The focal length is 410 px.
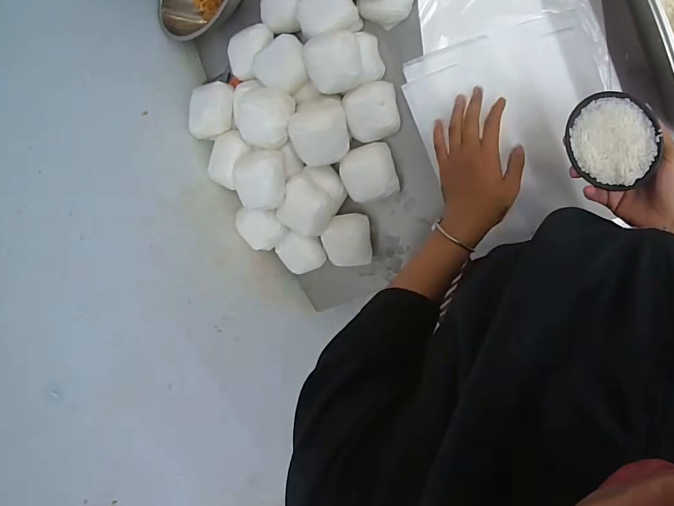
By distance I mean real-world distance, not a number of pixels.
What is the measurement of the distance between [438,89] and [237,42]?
12.52 inches

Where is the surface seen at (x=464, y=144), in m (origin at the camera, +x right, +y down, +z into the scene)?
(0.143, -0.127, 0.441)

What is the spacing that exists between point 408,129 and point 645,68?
344 mm

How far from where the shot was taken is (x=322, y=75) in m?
0.49

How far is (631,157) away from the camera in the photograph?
0.957ft

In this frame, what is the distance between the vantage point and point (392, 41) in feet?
1.69

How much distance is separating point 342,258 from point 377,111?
22.6 cm

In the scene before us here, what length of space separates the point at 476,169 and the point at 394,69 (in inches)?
8.02

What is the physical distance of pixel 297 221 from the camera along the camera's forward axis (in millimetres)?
589

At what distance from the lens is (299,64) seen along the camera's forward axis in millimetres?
512

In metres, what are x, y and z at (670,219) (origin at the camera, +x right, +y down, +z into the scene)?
(0.305, -0.036, 0.282)

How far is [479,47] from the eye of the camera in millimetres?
464

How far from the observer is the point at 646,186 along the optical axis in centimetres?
30.4

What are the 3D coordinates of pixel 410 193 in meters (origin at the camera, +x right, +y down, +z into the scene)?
(0.105, -0.087, 0.580)

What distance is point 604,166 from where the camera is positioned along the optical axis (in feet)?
1.03

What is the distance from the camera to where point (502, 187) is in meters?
0.42
